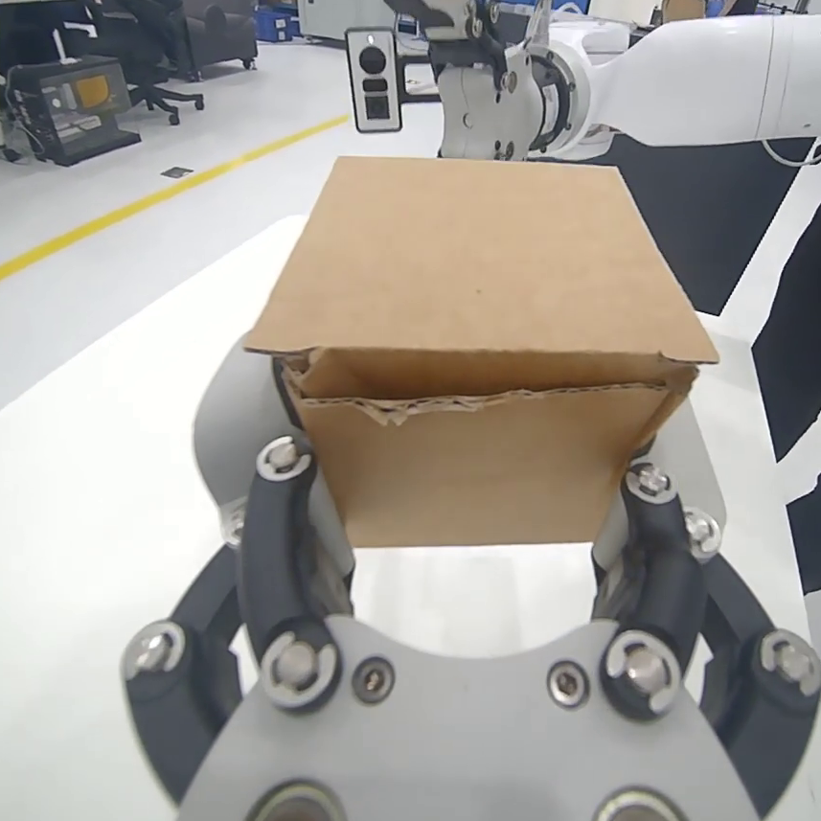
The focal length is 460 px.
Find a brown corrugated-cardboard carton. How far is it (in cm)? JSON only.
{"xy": [479, 333], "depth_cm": 8.1}
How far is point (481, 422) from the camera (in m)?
0.090
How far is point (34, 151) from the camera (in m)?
2.143
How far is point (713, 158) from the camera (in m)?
0.905
